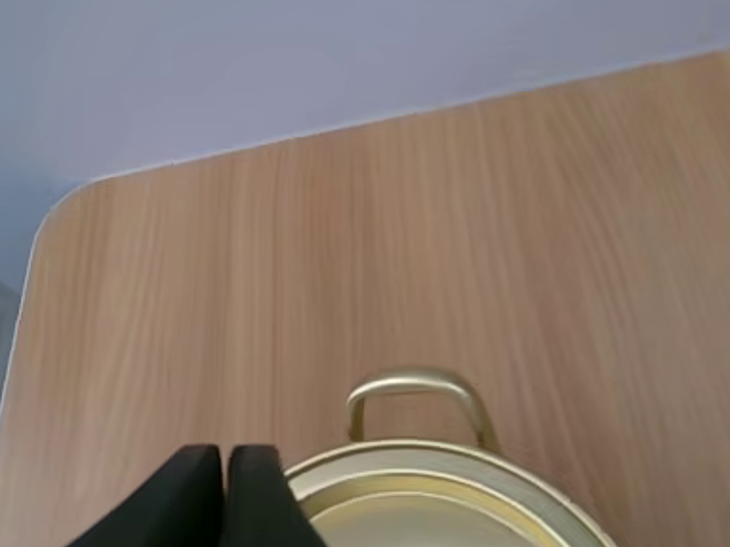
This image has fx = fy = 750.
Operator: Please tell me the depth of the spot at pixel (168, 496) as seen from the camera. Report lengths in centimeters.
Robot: 9.5
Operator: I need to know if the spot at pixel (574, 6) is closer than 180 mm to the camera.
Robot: no
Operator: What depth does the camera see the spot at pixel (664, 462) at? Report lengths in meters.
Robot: 0.315
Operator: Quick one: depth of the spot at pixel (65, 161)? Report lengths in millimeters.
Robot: 458
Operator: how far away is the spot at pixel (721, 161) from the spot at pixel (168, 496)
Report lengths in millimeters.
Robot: 356
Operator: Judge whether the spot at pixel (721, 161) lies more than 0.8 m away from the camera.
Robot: no
